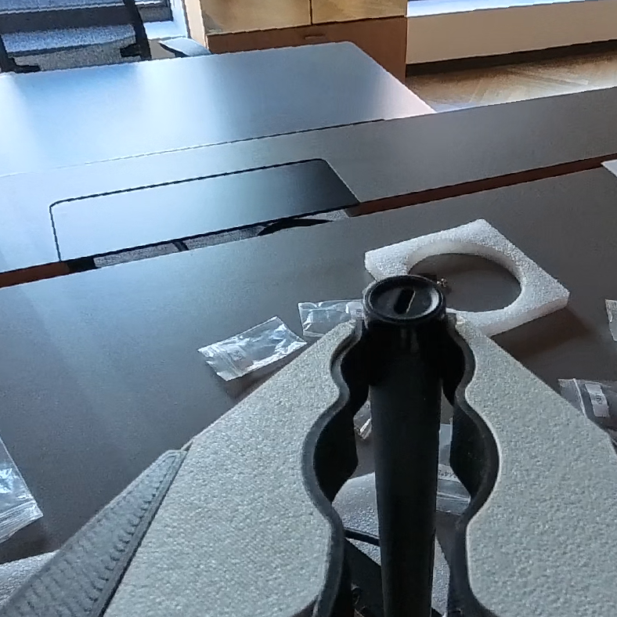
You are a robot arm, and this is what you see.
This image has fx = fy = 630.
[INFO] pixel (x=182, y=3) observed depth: 322.9 centimeters.
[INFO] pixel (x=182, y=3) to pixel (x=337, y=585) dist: 348.9 centimeters.
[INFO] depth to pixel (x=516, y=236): 54.5 centimeters.
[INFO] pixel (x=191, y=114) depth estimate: 170.8 centimeters.
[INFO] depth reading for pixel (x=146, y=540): 8.2 centimeters.
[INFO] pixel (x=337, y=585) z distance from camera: 7.1 centimeters.
